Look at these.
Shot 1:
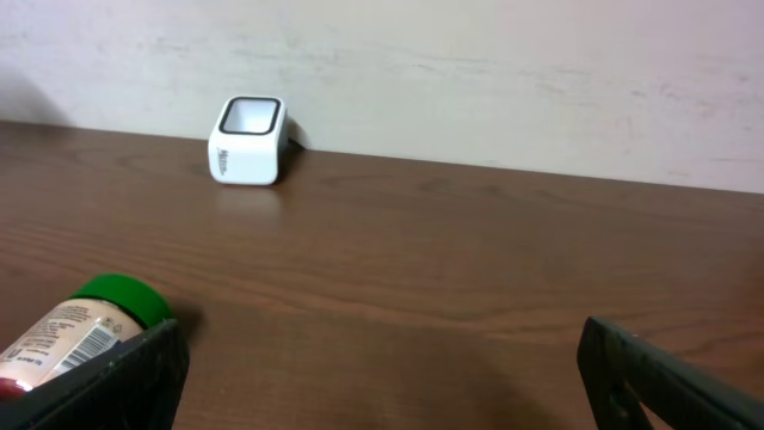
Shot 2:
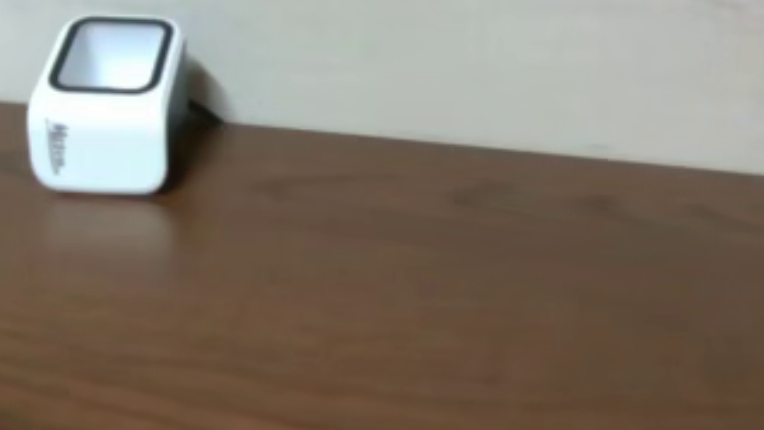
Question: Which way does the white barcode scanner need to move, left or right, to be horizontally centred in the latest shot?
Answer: right

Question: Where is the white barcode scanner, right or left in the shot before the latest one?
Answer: left

